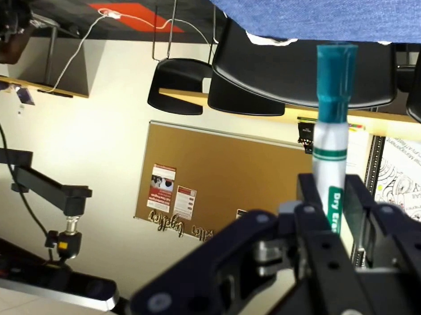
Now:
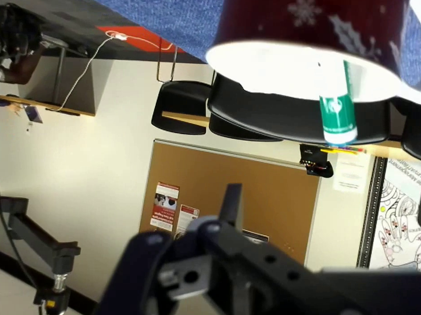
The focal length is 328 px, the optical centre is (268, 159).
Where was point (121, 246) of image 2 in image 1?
[117, 228]
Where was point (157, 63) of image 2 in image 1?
[152, 42]
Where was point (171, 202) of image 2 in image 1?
[167, 184]
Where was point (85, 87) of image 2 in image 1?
[78, 69]
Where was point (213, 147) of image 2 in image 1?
[209, 128]
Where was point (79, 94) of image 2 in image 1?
[71, 76]
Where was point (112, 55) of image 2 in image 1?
[105, 35]
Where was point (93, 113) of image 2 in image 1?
[87, 95]
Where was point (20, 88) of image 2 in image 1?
[10, 69]
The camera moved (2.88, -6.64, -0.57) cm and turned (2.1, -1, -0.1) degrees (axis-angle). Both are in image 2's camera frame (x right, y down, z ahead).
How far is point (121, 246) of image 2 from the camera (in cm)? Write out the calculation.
Match in image 1: (117, 228)
Lens distortion: small
With the camera's turn undone = (117, 228) rotated by (-2.1, 1, 0.1) degrees = (123, 240)
Parallax in y = 240 − 246 = -6 px, too small to triangulate
Depth by eye ≈ 350.8 cm
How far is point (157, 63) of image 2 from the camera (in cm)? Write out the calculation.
Match in image 1: (152, 42)
Lens distortion: small
With the camera's turn undone = (152, 42) rotated by (-2.1, 1, 0.1) degrees = (160, 56)
Parallax in y = 56 − 63 = -7 px, too small to triangulate
Depth by eye ≈ 349.6 cm
